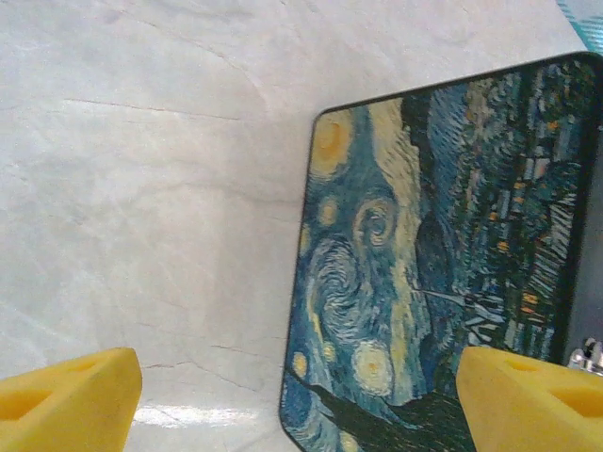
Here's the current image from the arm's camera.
<question>Report the depth difference of the point at (216, 331) with respect to the point at (436, 395). Tell me briefly.</question>
<answer>Approximately 7.9 centimetres.</answer>
<question>Is the separation between the point at (573, 386) and the camera under 3 centimetres? Write 1 for yes and 0 for no.</question>
<answer>0</answer>
<question>Quick one: depth of the point at (154, 82)? Tell me briefly.</question>
<answer>Its depth is about 21.7 centimetres.</answer>
<question>Estimate the camera's range to the point at (281, 143). Tell me briefly.</question>
<answer>I'd estimate 26.5 centimetres.</answer>
